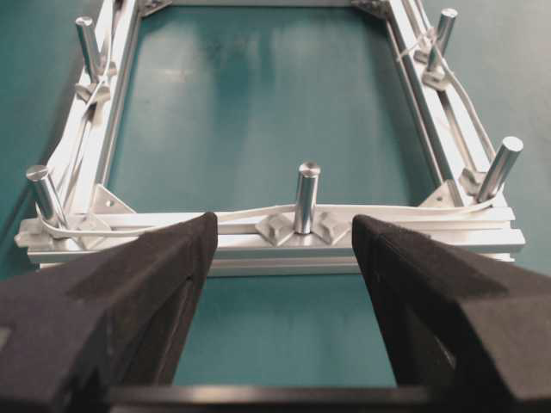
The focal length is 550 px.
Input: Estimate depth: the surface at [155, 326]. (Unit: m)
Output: It's about 0.133 m away.
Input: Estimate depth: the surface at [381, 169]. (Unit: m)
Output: It's about 0.425 m away.
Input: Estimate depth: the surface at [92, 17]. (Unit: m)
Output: It's about 0.557 m away.
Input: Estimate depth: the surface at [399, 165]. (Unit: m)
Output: It's about 0.429 m away.
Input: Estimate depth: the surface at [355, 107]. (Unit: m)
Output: It's about 0.475 m away.
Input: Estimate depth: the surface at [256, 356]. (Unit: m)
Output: It's about 0.319 m away.
